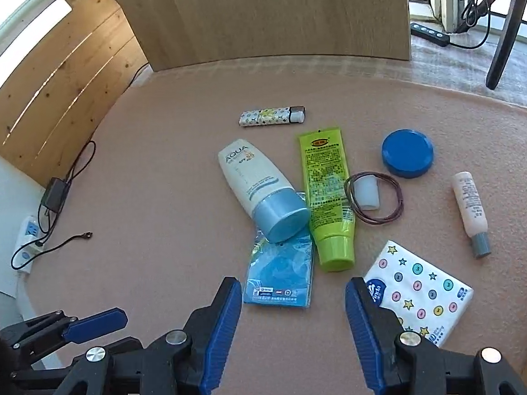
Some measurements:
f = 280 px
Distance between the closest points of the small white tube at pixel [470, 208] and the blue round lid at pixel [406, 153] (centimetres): 2.5 centimeters
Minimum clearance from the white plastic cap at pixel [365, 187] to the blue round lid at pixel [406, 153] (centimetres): 1.7 centimeters
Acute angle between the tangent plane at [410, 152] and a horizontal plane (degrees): 3 degrees
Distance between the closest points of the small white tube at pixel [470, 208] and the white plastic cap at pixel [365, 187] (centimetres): 6.7 centimeters
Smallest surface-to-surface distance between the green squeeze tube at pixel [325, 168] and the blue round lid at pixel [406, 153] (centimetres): 3.4 centimeters
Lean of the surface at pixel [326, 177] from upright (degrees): 86 degrees
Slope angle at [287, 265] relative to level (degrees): 5 degrees
